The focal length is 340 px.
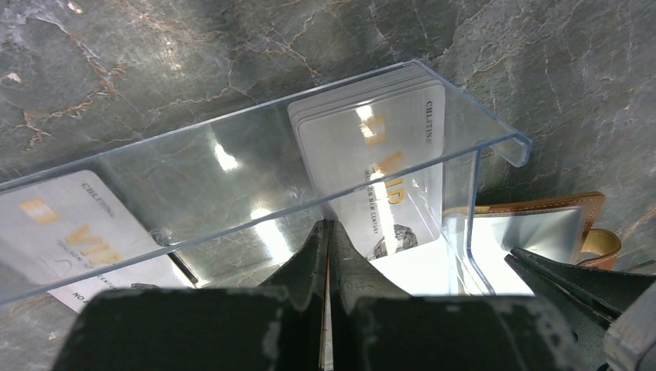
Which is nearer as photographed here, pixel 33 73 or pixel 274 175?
pixel 33 73

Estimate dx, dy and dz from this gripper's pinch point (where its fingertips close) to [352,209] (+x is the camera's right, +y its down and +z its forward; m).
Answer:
(0.011, -0.007, 0.010)

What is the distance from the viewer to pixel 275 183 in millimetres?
153

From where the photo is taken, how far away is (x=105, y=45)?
10.5cm

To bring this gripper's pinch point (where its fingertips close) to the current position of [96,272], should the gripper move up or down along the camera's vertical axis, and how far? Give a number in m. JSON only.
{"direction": "down", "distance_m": 0.022}

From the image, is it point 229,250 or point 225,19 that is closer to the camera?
point 225,19

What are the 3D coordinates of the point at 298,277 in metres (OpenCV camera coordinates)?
(-0.009, 0.023, 0.084)

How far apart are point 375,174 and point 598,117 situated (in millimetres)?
128

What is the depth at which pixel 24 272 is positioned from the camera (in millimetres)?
151

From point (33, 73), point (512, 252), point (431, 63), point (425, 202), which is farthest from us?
point (512, 252)

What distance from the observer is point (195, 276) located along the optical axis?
18.0 cm

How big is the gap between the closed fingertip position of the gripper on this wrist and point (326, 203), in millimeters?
11

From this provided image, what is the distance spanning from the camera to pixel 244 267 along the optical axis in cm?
18.5

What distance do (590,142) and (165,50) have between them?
0.21m

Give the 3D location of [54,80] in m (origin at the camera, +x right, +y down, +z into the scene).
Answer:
(-0.091, -0.035, 0.108)

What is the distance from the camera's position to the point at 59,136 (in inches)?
4.69

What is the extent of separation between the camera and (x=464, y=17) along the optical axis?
0.413 feet

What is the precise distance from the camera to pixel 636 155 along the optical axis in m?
0.20

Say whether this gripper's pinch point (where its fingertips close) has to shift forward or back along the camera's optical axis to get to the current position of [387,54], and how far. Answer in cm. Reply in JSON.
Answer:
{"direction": "back", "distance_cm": 2.1}

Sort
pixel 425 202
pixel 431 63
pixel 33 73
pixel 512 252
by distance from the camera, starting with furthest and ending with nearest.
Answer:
1. pixel 512 252
2. pixel 425 202
3. pixel 431 63
4. pixel 33 73

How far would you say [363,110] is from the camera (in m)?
0.14

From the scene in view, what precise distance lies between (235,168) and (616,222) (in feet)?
0.92

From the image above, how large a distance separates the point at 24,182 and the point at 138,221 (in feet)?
0.14

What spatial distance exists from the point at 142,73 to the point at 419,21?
10.0 cm

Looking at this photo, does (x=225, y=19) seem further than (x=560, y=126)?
No

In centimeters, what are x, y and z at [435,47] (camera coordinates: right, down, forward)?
(4.0, -5.5, 13.1)
